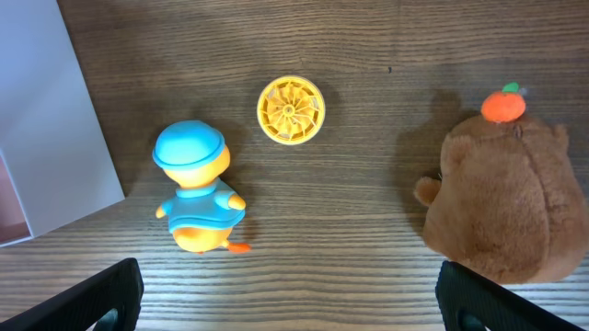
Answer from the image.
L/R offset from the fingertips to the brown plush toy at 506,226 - right by 0.125 m
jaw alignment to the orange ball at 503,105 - right by 0.136 m, then up by 0.027 m
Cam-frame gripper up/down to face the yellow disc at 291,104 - up
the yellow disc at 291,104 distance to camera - 0.223 m
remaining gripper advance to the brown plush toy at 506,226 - 0.071 m
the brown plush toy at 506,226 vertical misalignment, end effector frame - down by 0.033 m
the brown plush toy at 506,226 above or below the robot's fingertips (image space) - above
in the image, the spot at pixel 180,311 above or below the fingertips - below
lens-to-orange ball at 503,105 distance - 0.191 m
